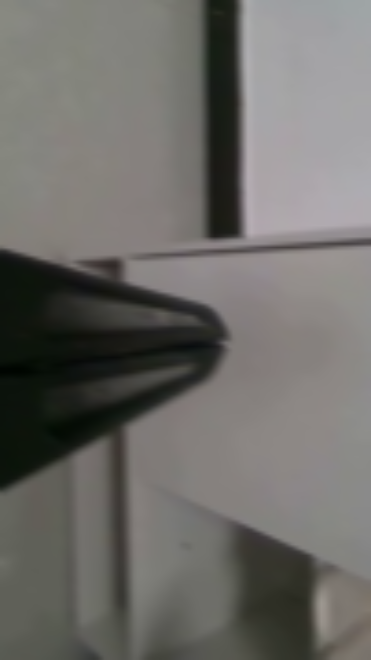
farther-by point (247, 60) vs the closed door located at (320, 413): 0.29 m.
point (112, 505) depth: 0.65 m.
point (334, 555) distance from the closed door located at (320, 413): 0.09 m.
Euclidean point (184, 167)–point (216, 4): 0.21 m.
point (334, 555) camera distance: 0.35 m.
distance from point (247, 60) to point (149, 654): 0.69 m.
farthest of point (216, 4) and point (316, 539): Point (216, 4).
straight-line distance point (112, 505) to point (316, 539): 0.35 m.
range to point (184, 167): 0.68 m.
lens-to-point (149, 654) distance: 0.55 m.
